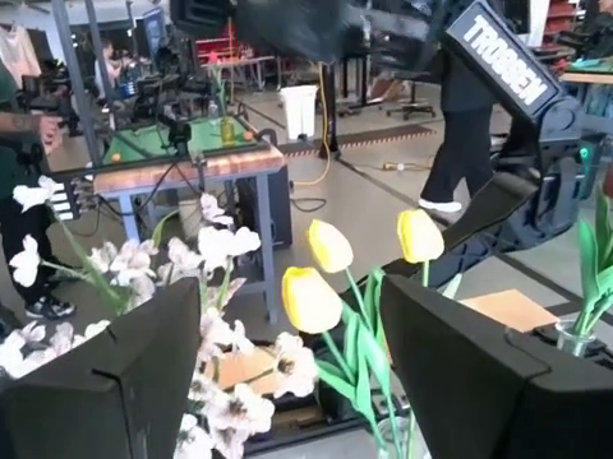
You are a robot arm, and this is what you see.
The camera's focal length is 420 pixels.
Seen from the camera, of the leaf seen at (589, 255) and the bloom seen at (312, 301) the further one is the leaf.
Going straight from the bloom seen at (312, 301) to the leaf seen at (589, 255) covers 33 cm.
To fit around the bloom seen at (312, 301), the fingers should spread 3 cm.
